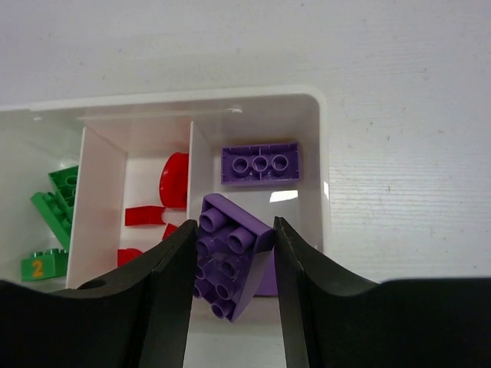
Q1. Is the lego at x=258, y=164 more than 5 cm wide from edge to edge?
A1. No

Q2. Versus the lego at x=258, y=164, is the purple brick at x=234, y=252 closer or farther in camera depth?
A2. Closer

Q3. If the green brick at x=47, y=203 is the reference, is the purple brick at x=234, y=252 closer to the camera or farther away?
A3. Closer

